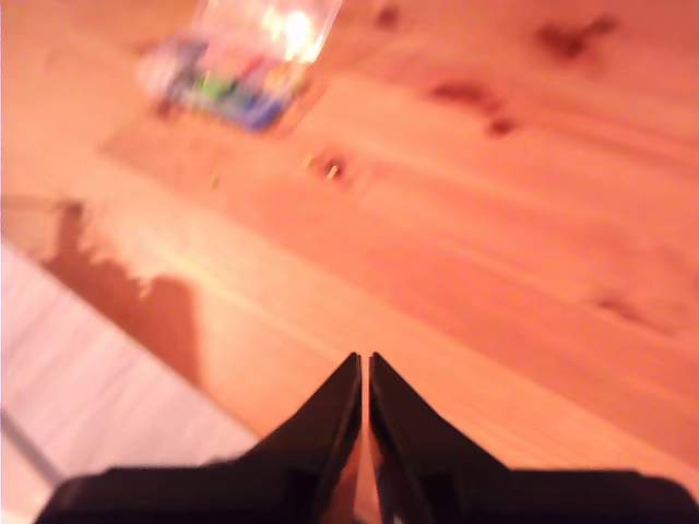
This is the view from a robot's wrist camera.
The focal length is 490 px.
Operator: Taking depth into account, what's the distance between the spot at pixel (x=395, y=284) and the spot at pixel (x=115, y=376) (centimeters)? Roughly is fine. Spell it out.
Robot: Fifteen centimetres.
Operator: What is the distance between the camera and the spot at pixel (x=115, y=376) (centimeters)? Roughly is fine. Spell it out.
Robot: Twenty-six centimetres.
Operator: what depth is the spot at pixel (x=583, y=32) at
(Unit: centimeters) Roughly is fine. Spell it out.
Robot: Thirty-two centimetres.
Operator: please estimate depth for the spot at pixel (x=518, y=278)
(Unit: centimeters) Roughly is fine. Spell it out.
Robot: Twenty-four centimetres.
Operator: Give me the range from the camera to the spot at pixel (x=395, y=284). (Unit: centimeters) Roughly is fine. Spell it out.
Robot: Twenty-five centimetres.
